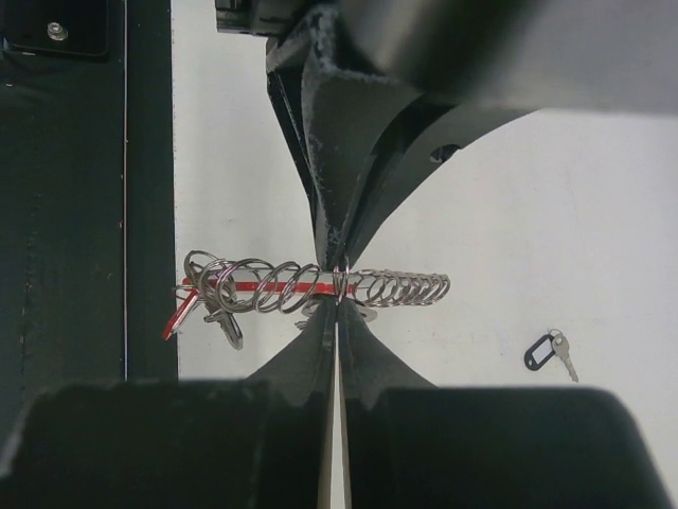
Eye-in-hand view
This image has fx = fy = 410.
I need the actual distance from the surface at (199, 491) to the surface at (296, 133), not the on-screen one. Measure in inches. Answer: 5.5 in
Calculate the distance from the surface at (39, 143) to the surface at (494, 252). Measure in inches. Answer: 16.4 in
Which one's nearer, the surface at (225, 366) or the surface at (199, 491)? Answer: The surface at (199, 491)
